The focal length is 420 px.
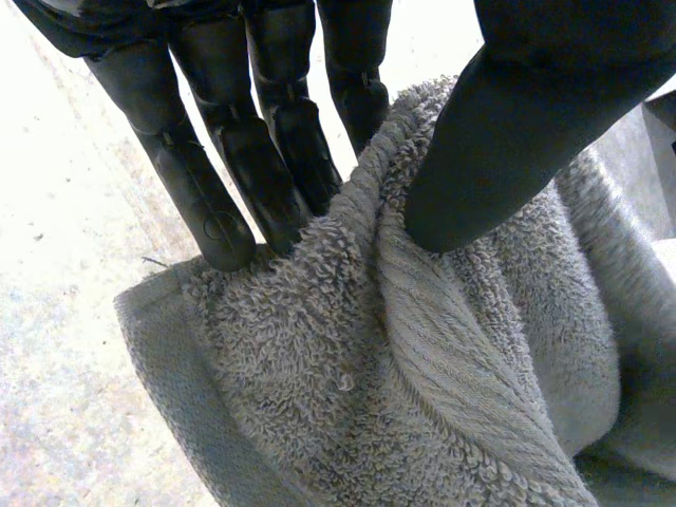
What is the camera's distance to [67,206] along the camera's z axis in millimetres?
592

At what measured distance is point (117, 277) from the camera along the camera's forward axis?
2.002 ft

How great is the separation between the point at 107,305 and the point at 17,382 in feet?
0.460

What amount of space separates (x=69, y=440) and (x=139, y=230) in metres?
0.305

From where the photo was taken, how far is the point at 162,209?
2.142 feet

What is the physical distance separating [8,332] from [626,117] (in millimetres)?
1698

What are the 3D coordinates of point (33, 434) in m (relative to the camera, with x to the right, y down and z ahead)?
(-0.401, 0.233, 0.539)

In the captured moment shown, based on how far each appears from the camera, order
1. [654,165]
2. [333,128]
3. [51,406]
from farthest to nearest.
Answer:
1. [654,165]
2. [333,128]
3. [51,406]

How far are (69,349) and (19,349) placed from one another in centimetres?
5.6

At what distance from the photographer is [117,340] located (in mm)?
597

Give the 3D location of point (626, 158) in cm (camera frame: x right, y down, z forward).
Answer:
(93.4, -31.9, 133.3)

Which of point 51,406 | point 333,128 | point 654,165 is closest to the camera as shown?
point 51,406

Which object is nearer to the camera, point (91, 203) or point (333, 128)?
point (91, 203)

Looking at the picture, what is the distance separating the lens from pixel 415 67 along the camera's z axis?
95.8 cm

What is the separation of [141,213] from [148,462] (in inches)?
14.48

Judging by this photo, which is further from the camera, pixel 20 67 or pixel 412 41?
pixel 412 41

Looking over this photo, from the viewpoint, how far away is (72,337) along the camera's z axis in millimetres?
573

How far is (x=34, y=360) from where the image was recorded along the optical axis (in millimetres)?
550

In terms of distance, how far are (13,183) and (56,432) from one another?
34.5 cm

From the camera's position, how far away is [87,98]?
2.046 ft

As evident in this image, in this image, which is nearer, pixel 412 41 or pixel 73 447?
pixel 73 447

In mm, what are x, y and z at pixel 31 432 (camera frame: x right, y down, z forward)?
(-403, 230, 538)

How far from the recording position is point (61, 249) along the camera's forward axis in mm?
582
